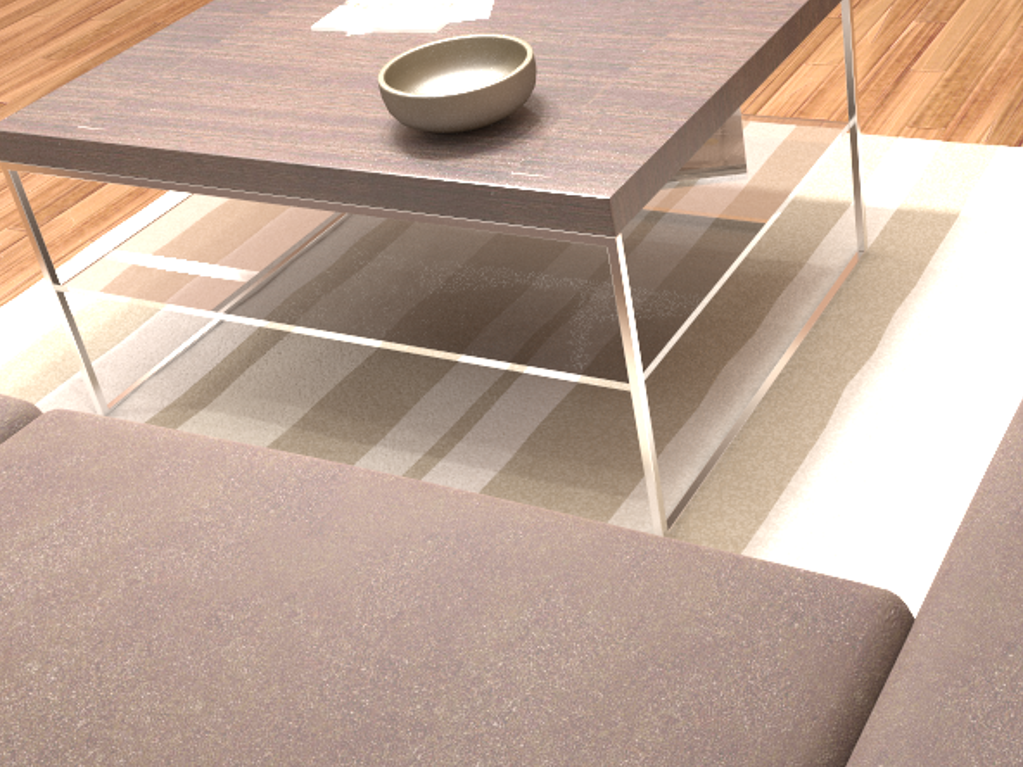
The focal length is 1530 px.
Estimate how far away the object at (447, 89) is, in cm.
214.3
